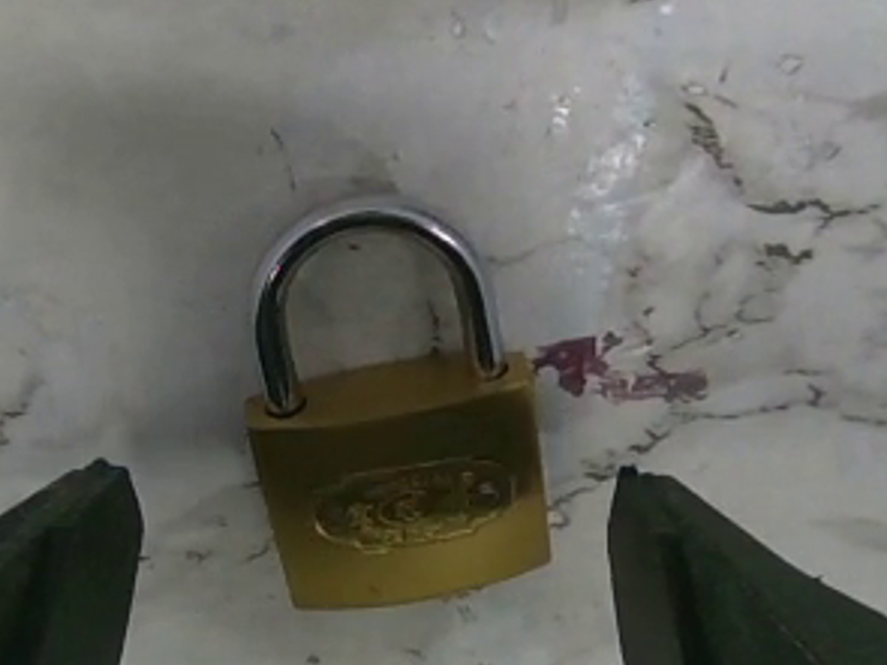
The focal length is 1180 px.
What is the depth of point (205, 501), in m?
0.17
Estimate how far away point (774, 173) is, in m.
0.15
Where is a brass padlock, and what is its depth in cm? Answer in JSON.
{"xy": [398, 470], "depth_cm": 15.1}
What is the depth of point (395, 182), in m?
0.14
